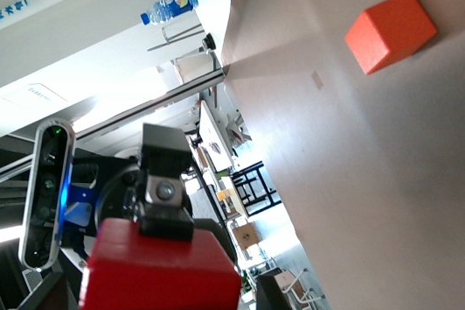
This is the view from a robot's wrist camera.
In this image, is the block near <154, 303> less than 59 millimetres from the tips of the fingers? Yes
